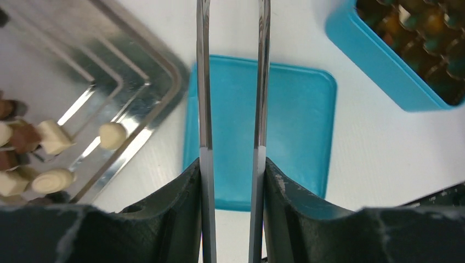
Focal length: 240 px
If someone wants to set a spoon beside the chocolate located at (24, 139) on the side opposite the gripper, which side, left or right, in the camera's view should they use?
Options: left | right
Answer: left
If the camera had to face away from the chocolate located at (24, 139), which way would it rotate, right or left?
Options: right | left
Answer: right
